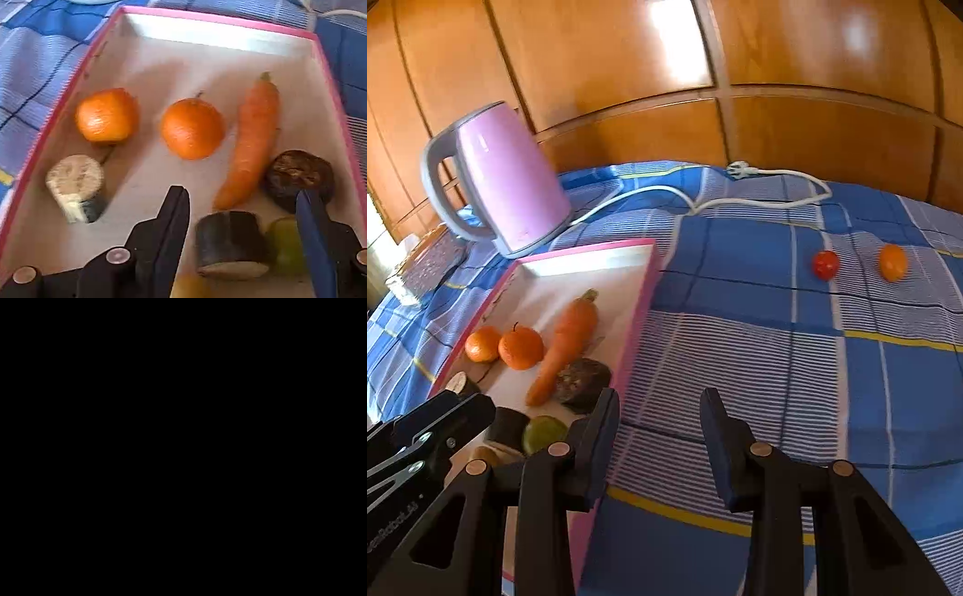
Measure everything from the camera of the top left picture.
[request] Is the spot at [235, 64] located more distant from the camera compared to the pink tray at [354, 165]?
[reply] Yes.
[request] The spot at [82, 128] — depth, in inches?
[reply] About 7.5 inches.
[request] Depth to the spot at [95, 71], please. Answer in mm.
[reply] Roughly 237 millimeters.
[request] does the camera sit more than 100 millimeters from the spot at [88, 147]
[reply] Yes.
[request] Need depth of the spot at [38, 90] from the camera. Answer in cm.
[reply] Depth: 24.1 centimeters.
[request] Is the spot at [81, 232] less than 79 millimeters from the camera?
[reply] No.
